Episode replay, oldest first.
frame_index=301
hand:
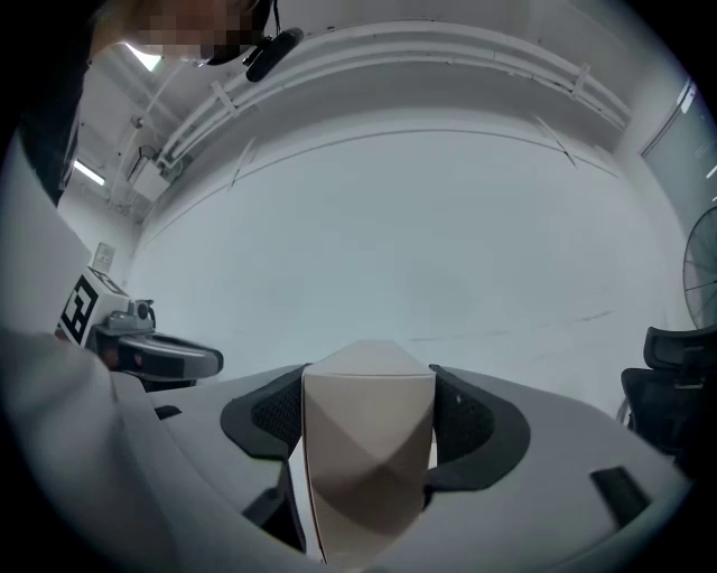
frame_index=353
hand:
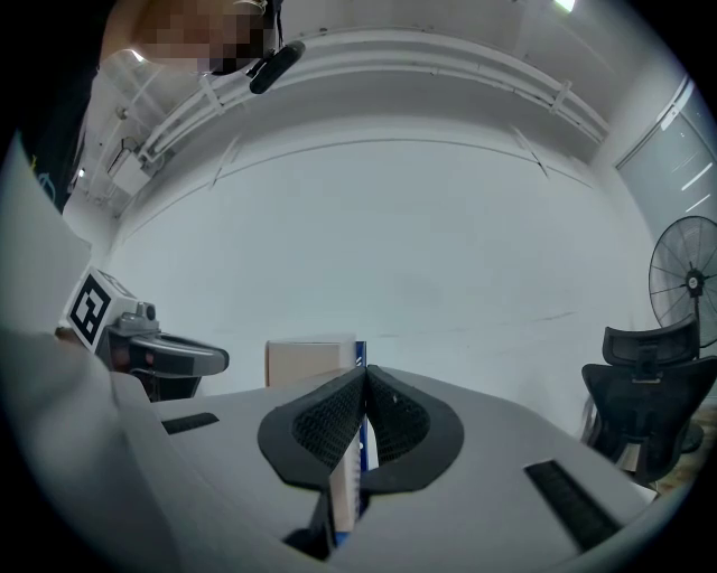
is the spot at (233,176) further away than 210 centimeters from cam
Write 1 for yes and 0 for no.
0

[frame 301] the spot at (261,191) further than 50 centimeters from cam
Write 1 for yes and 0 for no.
1

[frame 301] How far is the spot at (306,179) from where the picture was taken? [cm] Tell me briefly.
The spot at (306,179) sits about 80.4 centimeters away.

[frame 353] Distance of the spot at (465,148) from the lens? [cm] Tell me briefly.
79.6 centimeters from the camera.

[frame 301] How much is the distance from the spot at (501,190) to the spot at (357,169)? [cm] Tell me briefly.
Around 69.0 centimeters, point to point.

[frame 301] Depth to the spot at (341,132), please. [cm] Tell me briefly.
Close to 87.0 centimeters.

